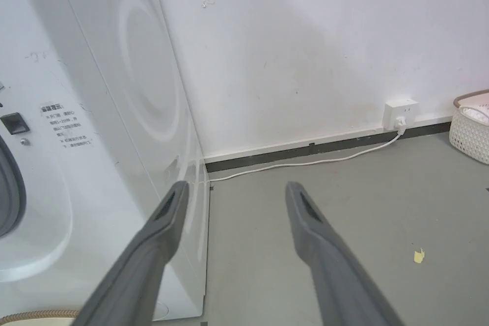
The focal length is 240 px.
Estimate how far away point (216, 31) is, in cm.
66.1
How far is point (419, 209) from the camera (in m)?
0.63
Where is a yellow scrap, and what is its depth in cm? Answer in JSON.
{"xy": [419, 256], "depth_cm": 53.6}
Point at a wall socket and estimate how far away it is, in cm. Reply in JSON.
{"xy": [401, 113], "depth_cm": 79.3}
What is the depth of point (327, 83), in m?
0.75
